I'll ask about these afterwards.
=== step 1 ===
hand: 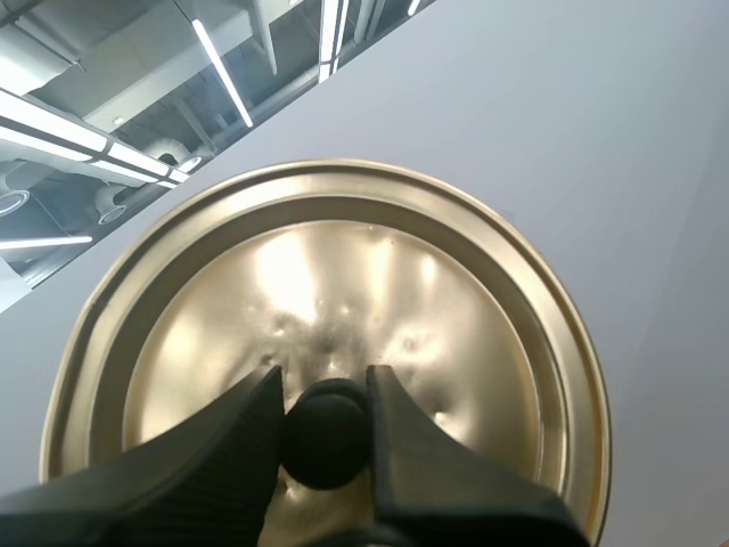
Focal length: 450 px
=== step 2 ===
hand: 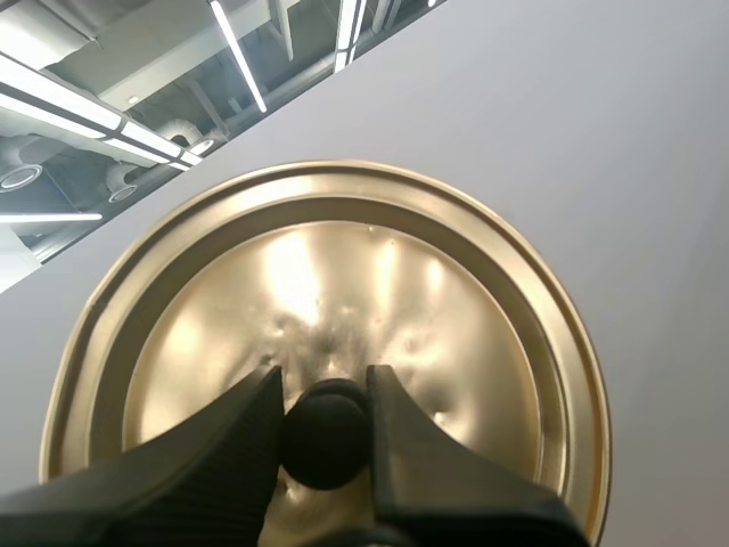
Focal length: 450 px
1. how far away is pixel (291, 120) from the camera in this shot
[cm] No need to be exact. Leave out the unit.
52
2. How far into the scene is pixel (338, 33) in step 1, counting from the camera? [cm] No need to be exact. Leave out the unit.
230
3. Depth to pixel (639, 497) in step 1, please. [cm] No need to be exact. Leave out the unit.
57
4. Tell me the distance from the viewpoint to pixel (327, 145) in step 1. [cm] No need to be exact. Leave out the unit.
52
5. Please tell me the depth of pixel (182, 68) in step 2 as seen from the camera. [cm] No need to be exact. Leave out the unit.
205
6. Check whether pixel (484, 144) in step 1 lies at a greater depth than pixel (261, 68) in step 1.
no
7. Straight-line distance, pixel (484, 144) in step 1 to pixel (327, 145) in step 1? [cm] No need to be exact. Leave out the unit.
19
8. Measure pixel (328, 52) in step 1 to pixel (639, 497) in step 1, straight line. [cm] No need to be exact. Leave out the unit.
250
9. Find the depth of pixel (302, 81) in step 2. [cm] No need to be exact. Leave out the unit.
280
